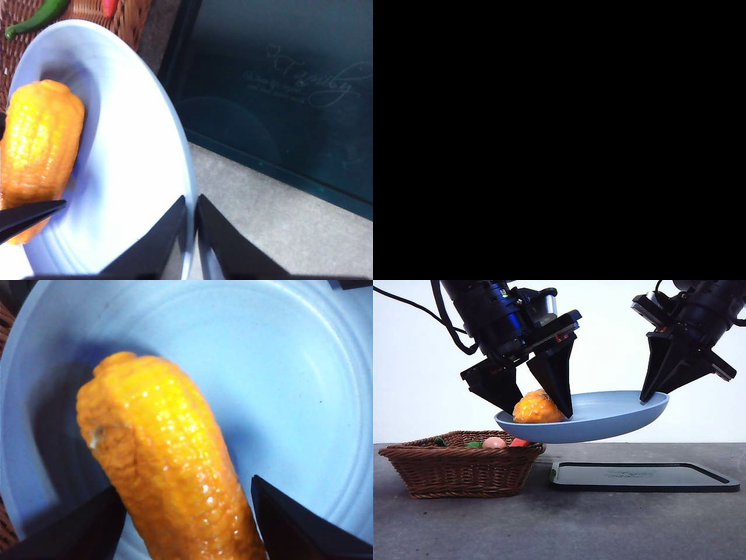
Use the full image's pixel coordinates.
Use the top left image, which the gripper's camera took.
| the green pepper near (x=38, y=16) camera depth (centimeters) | 29.9 |
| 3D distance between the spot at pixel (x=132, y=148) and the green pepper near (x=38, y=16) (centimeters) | 25.0 |
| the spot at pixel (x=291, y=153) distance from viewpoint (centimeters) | 21.3 |
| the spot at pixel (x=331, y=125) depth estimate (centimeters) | 20.1 |
